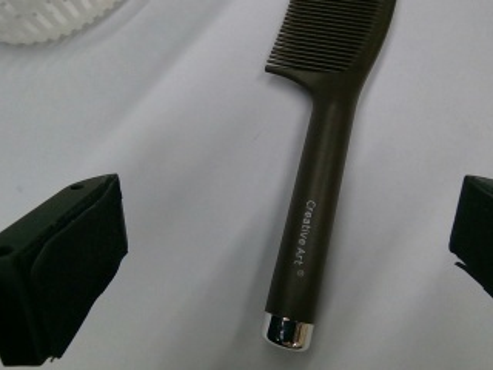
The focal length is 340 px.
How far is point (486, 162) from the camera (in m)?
0.153
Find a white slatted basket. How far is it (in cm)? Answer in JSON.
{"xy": [11, 20], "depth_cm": 14.8}
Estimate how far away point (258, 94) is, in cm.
16.2
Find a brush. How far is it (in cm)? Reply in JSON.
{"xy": [333, 30], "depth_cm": 16.2}
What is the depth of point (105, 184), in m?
0.082
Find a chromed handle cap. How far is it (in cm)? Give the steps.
Location: (285, 333)
Endpoints: (264, 328), (310, 339)
Span in the image = sqrt((310 - 264)^2 + (339 - 328)^2) = 47 px
Physical span ≈ 1.7 cm
Distance from the camera = focal length * physical span / span in the image = 340 * 1.7 / 47 = 12.3 cm
